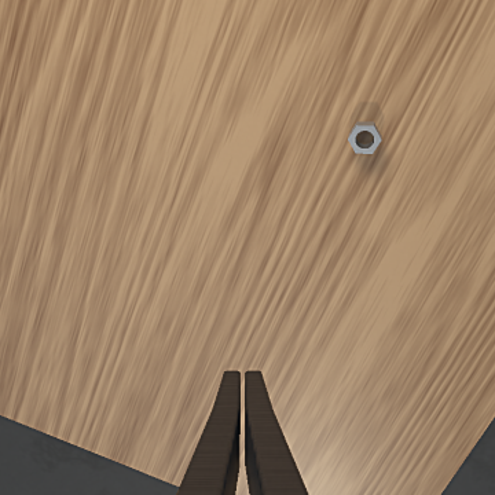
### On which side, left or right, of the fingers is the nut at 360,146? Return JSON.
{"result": "right"}

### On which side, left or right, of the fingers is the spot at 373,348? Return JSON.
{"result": "right"}

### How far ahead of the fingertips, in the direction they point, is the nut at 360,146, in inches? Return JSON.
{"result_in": 9.8}

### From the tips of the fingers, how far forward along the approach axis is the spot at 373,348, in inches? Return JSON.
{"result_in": 10.9}

